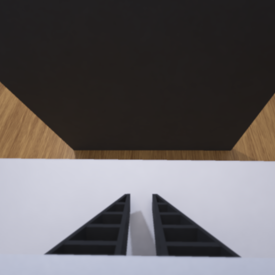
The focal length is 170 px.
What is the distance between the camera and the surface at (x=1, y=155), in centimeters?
It's roughly 101.5 centimeters from the lens.
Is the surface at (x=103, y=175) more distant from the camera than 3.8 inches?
Yes
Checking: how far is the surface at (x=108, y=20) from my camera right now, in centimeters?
I'd say 35.7 centimeters.
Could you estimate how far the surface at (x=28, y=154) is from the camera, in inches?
Around 39.2 inches.
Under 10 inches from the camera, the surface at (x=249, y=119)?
No
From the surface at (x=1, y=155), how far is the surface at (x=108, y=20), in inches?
Approximately 41.1 inches.
